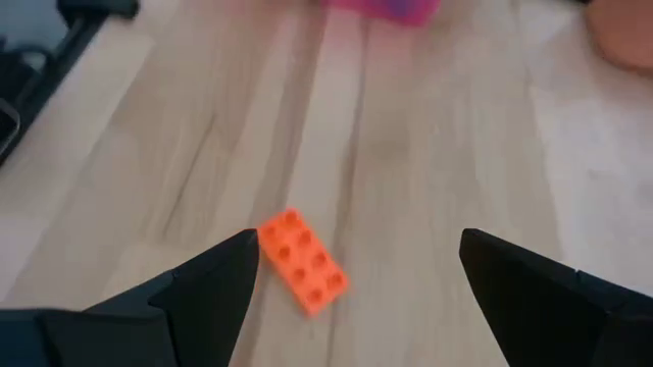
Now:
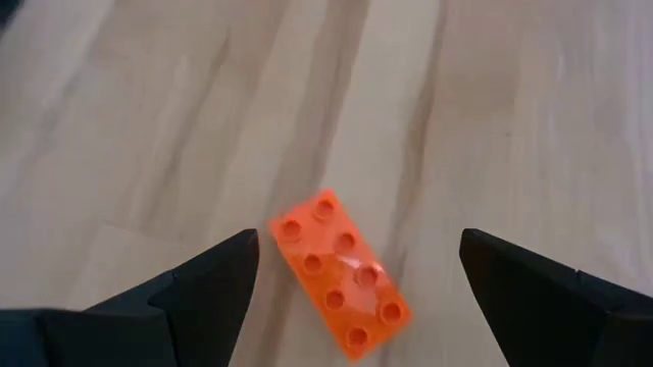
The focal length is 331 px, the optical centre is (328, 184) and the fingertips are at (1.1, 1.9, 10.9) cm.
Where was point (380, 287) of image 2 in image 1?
[327, 265]
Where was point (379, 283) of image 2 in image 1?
[326, 263]
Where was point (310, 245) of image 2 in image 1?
[282, 242]
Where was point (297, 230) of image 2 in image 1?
[273, 233]
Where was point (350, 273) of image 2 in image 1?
[308, 258]
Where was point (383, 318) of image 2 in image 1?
[331, 280]
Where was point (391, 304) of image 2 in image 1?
[335, 275]
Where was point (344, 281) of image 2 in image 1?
[305, 263]
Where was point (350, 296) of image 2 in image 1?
[309, 272]
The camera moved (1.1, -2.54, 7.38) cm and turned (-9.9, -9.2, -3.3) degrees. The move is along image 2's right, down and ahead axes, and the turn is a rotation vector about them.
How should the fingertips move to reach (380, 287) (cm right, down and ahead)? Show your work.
Same point in image 1: (327, 265)
Lens distortion: small
With the camera's turn undone = (327, 265) rotated by (9.9, 9.2, 3.3) degrees = (377, 208)
Shift in y = 208 − 287 = -79 px
Pixels from centre = 208 − 184 = 24 px
Depth = (focal length × move down − pixels from centre × move ahead) ÷ shift = (331 × (-2.54) − 24 × 7.38) ÷ (-79) = (-840.74 − 177.12) ÷ (-79) = -1017.86 ÷ (-79) = 12.9 cm
Right of the camera = (x − centre x) × depth ÷ focal length = (380 − 328) × 12.9 ÷ 331 = 2.0 cm
Down from the camera = (y − centre y) × depth ÷ focal length = (287 − 184) × 12.9 ÷ 331 = 4.0 cm
Offset = (right, down, depth) − fingertips = (2.0, 4.0, 12.9) − (1.1, 1.9, 10.9) = (0.9, 2.1, 2.0) cm
Is that point where the fingertips would close? no
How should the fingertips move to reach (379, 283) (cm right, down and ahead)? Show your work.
Same point in image 1: (326, 263)
Lens distortion: small
With the camera's turn undone = (326, 263) rotated by (9.9, 9.2, 3.3) degrees = (376, 206)
Shift in y = 206 − 283 = -77 px
Pixels from centre = 206 − 184 = 22 px
Depth = (focal length × move down − pixels from centre × move ahead) ÷ shift = (331 × (-2.54) − 22 × 7.38) ÷ (-77) = (-840.74 − 162.36) ÷ (-77) = -1003.1 ÷ (-77) = 13.0 cm
Right of the camera = (x − centre x) × depth ÷ focal length = (379 − 328) × 13.0 ÷ 331 = 2.0 cm
Down from the camera = (y − centre y) × depth ÷ focal length = (283 − 184) × 13.0 ÷ 331 = 3.9 cm
Offset = (right, down, depth) − fingertips = (2.0, 3.9, 13.0) − (1.1, 1.9, 10.9) = (0.9, 2.0, 2.1) cm
Is that point where the fingertips would close? no
